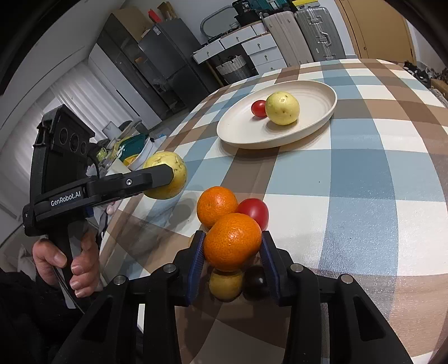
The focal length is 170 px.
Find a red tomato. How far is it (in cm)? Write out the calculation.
Pixel: (253, 211)
Endpoints: (241, 201), (268, 220)
Size in pixels = √((268 - 241)² + (220 - 201)²) = 33 px
Real size ≈ 3.0 cm
Distance from the camera = focal length × real size / size in pixels = 170 × 3.0 / 33 = 15.5 cm
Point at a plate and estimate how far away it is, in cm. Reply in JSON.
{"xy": [316, 92], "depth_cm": 25.2}
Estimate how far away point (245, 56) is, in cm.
168.3
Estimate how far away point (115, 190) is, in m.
0.115
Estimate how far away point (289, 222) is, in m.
0.157
